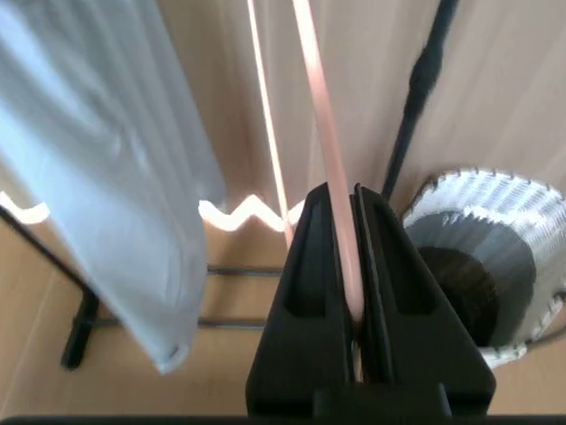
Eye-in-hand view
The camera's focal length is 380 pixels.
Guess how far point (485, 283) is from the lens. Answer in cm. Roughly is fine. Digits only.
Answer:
95
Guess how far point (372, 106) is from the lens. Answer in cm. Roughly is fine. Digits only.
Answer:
81
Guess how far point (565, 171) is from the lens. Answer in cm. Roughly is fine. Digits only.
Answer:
101
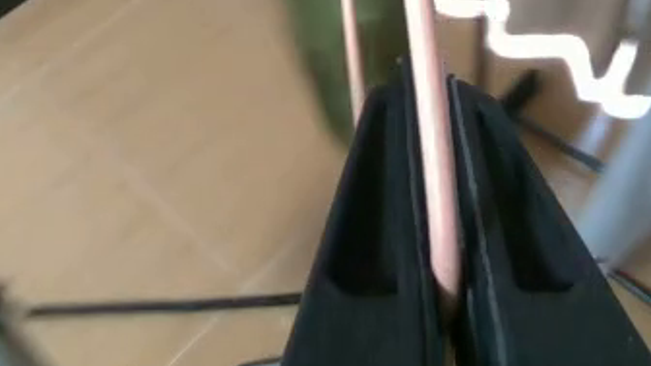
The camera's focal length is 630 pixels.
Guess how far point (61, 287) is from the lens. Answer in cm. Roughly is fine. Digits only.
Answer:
123
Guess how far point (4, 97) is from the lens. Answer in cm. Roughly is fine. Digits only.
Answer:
148
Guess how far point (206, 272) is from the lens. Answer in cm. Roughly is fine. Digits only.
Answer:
118
